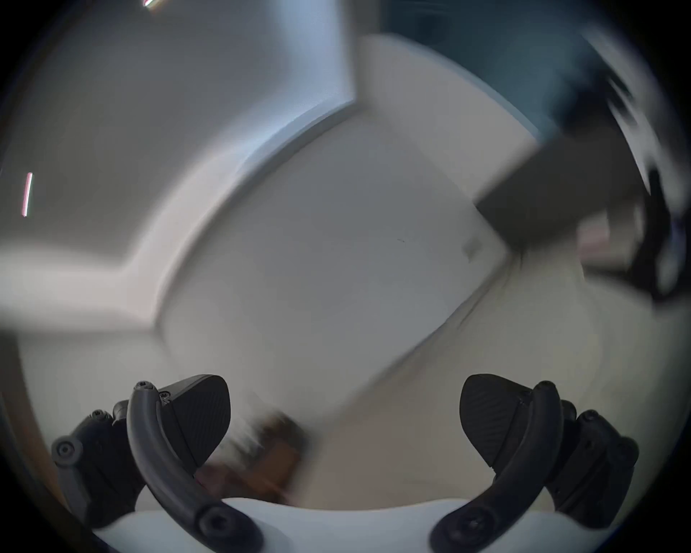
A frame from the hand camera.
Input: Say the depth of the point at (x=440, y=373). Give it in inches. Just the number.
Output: 31.7
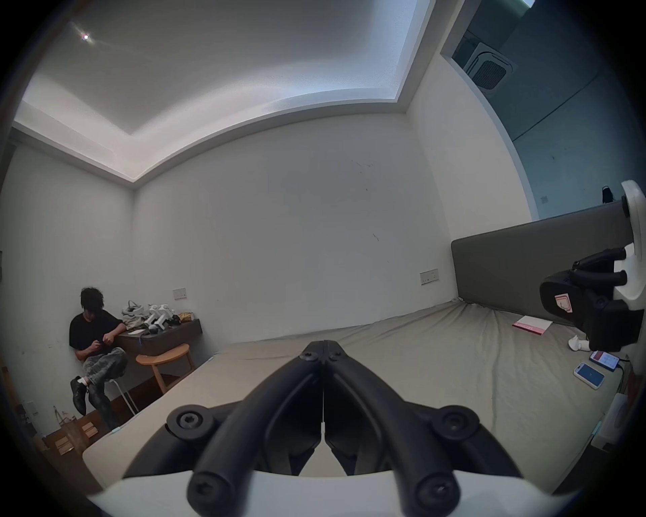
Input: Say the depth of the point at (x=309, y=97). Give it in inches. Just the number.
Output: 54.9
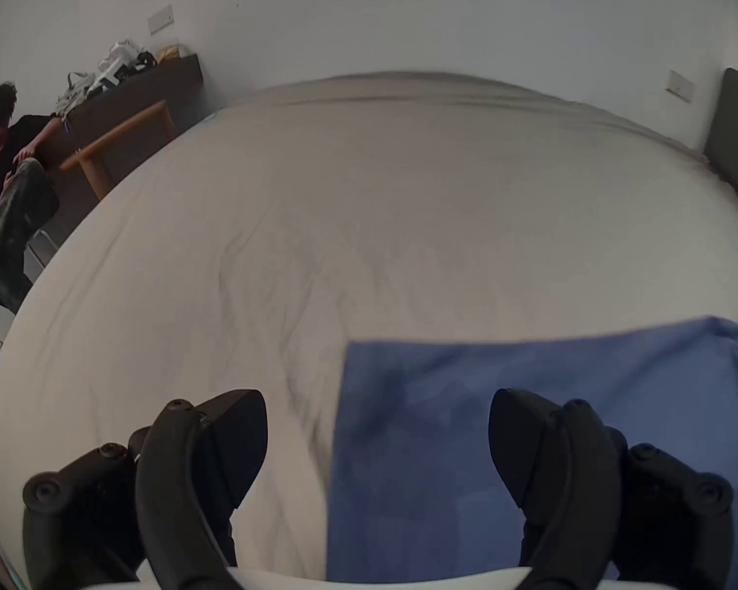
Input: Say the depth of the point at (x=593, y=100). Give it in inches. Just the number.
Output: 23.8
